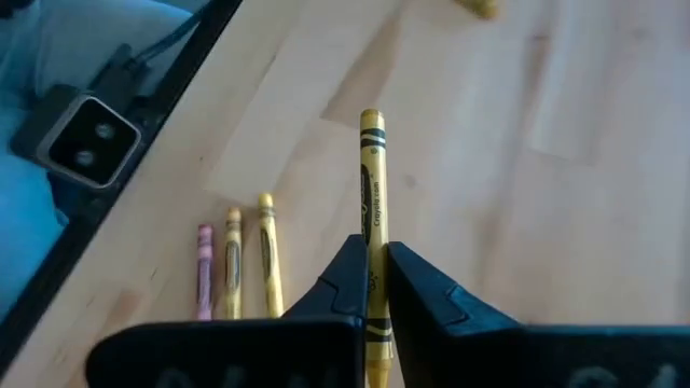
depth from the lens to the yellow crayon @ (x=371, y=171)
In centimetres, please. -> About 10.8 centimetres.
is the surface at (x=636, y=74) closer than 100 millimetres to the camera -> No.
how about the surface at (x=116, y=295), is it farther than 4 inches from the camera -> Yes.
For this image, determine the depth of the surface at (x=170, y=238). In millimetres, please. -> Its depth is about 207 millimetres.
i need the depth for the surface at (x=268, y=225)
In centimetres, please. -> I'd say 20.1 centimetres.
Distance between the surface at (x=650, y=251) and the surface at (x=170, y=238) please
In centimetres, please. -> I get 26.2 centimetres.
